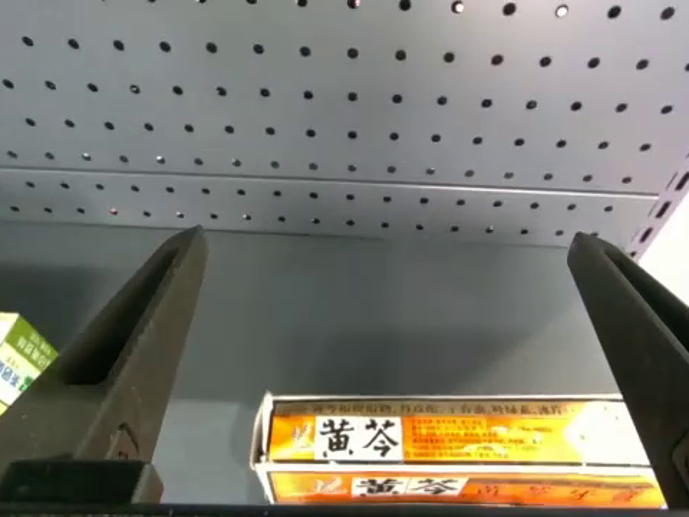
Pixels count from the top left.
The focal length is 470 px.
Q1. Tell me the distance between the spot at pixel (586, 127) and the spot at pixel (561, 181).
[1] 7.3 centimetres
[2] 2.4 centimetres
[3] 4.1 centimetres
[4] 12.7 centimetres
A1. 3

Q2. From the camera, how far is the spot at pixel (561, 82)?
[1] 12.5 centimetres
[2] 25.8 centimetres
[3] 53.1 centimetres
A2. 2

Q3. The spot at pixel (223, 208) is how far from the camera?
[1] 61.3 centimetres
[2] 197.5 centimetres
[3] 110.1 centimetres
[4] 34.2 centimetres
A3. 4

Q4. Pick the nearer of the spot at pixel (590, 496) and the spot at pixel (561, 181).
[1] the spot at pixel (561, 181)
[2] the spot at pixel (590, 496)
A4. 2

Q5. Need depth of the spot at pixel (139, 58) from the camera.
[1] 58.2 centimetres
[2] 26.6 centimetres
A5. 2

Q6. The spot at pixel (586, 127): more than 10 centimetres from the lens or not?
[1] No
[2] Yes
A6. 2

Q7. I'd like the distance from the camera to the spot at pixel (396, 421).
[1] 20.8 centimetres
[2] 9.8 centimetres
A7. 1

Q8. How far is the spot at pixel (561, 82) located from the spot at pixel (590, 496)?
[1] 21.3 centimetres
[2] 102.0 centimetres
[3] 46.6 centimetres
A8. 1

